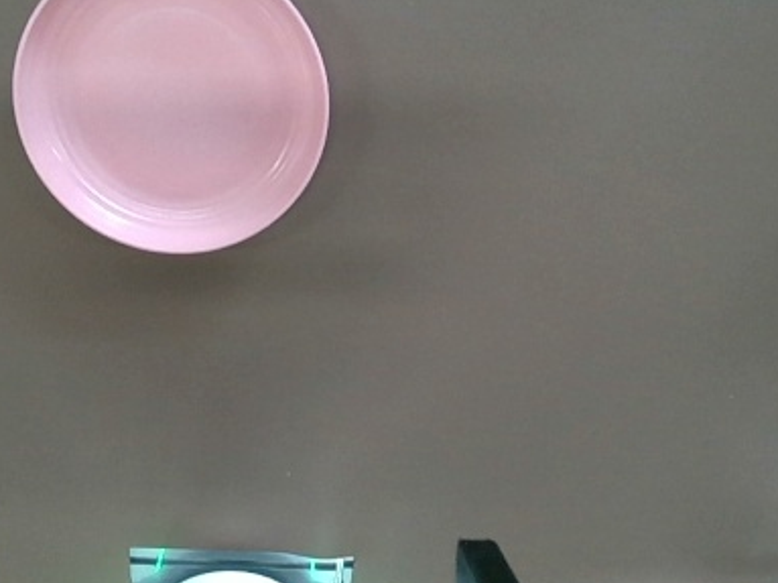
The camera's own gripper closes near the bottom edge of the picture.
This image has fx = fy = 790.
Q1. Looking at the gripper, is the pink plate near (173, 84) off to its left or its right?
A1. left

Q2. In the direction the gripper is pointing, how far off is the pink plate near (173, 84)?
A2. 362mm

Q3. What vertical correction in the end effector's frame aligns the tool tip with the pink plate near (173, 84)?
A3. 146mm up

